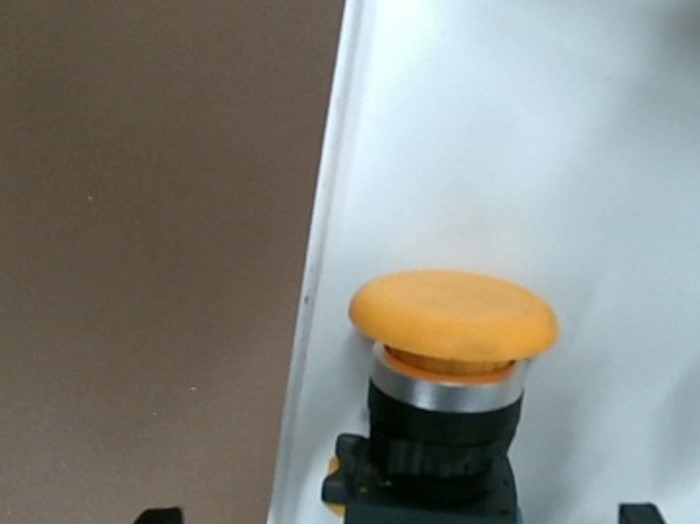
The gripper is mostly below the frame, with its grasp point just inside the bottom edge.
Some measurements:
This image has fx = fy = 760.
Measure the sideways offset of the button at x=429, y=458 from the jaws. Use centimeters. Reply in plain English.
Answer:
It's 0.7 cm to the right.
